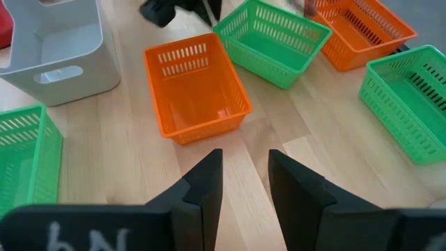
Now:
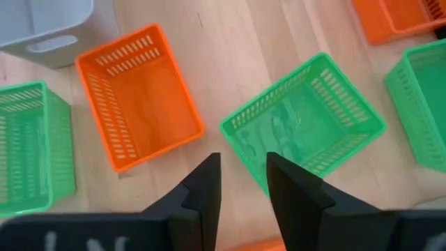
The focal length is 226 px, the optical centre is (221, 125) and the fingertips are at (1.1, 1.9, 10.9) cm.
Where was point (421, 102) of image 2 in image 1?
[396, 100]
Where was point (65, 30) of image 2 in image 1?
[73, 59]
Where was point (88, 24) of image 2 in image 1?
[96, 55]
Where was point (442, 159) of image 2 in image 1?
[440, 152]
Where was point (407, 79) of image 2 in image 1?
[377, 84]
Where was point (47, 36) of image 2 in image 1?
[56, 64]
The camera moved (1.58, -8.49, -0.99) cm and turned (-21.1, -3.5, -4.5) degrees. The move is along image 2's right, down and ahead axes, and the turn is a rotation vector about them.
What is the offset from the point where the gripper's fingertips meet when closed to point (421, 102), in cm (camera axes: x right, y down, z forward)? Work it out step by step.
Match in image 1: (396, 100)
Lens distortion: small
Corrected for the turn = (396, 100) rotated by (21.1, 3.5, 4.5) degrees = (446, 22)
Disparity in y = 22 − 102 = -80 px
Pixels from centre = 22 − 125 = -103 px
Depth = (focal length × move down − pixels from centre × move ahead) ÷ disparity = (226 × (-8.49) − (-103) × (-0.99)) ÷ (-80) = (-1918.74 − 101.97) ÷ (-80) = -2020.71 ÷ (-80) = 25.3 cm
Right of the camera ≈ 22.6 cm
Down from the camera ≈ -2.6 cm
From the fingertips = (right, down, depth) − fingertips = (22.6, -2.6, 25.3) − (1.1, 1.9, 10.9) = (21.5, -4.5, 14.4) cm
Would the fingertips close on that exact spot? no
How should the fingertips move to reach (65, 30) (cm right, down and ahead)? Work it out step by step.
Match in image 1: (73, 59)
Lens distortion: small
Corrected for the turn = (73, 59) rotated by (21.1, 3.5, 4.5) degrees = (73, -56)
Disparity in y = -56 − 30 = -86 px
Pixels from centre = -56 − 125 = -181 px
Depth = (focal length × move down − pixels from centre × move ahead) ÷ disparity = (226 × (-8.49) − (-181) × (-0.99)) ÷ (-86) = (-1918.74 − 179.19) ÷ (-86) = -2097.93 ÷ (-86) = 24.4 cm
Right of the camera ≈ -17.1 cm
Down from the camera ≈ -10.4 cm
From the fingertips = (right, down, depth) − fingertips = (-17.1, -10.4, 24.4) − (1.1, 1.9, 10.9) = (-18.2, -12.3, 13.5) cm
Would the fingertips close on that exact spot? no
